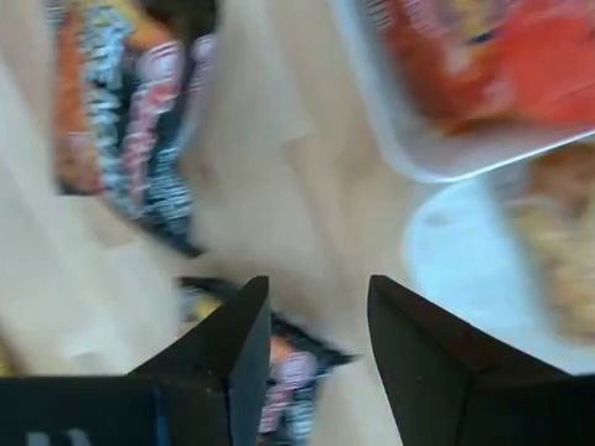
In this photo, of the spot at (x=506, y=292) and the spot at (x=531, y=394), the one closer to the camera is the spot at (x=531, y=394).
As for the spot at (x=414, y=271) and the spot at (x=543, y=384), the farther away is the spot at (x=414, y=271).
The spot at (x=299, y=218) has a depth from the camera of 0.265 metres.
The spot at (x=67, y=175) is at a depth of 0.256 metres.
Between the spot at (x=67, y=175) and the spot at (x=506, y=292), the distance is 0.295 metres.
From the viewpoint of this photo, the spot at (x=37, y=150) is 0.272 metres away.
The Euclidean distance from the spot at (x=531, y=394) to the spot at (x=299, y=218) measures 0.221 metres.
